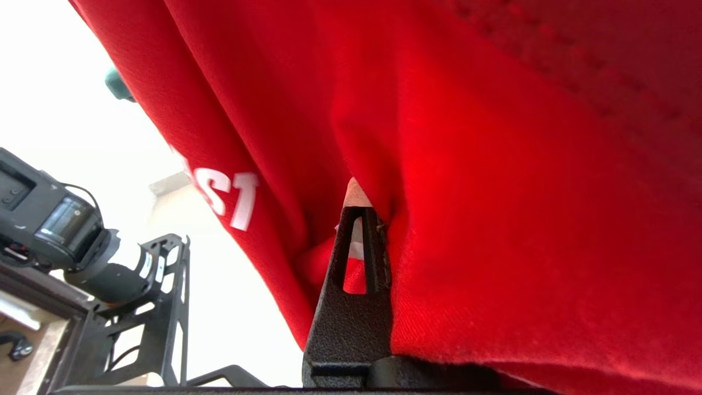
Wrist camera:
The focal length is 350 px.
Which is closest to the camera between the surface at (101, 359) and the surface at (165, 220)?
the surface at (101, 359)
In this picture, how far from the camera is the surface at (173, 314)? Measure in cm.
about 46.4 cm
How far away does the surface at (37, 176) sit from the point where this was shot? Measure in cm.
about 39.4 cm
how much further is the surface at (146, 164) than the surface at (102, 281) from the cam
Measure in cm.
about 107.7 cm
